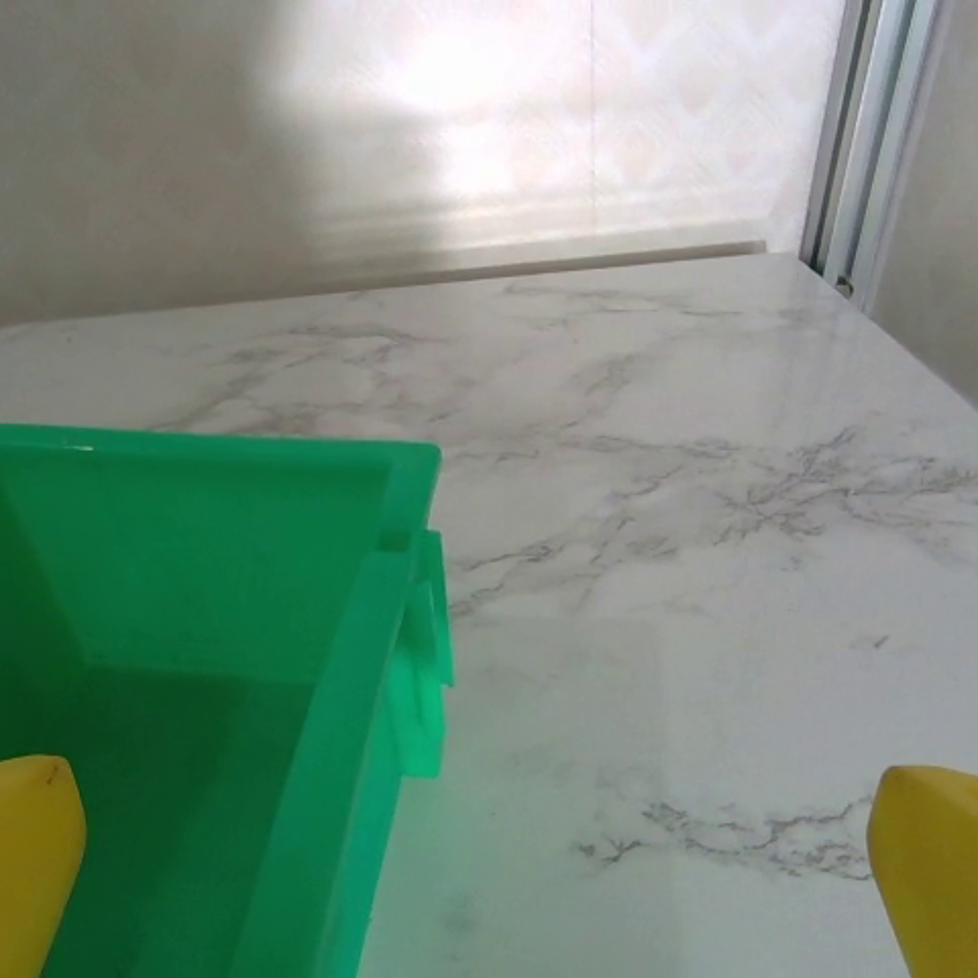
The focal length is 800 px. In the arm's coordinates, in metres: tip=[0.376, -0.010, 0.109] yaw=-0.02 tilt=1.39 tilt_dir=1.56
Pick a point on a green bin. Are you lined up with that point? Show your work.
Green bin: pixel (188, 530)
Going straight down, the gripper lands: below the image
Gap right in the image ≈ -0.072 m
Gap up in the image ≈ 0.100 m
Image right, in the arm's axes = (cos(yaw), sin(yaw)) = (cos(-0.02), sin(-0.02)) = (1.000, -0.020)
Image up, in the arm's axes = (-sin(yaw), cos(yaw)) = (0.020, 1.000)
Move = gap right × image right + gap up × image up = -0.072 × (1.000, -0.020) + 0.100 × (0.020, 1.000) = (-0.070, 0.101) m
Goal = tip + move = (0.376, -0.010) + (-0.070, 0.101) = (0.306, 0.091) m
Length of the move = √((-0.070)² + 0.101²) = 0.123 m
Lined up (within 0.02 m)? 0.123 ≥ 0.02, so no
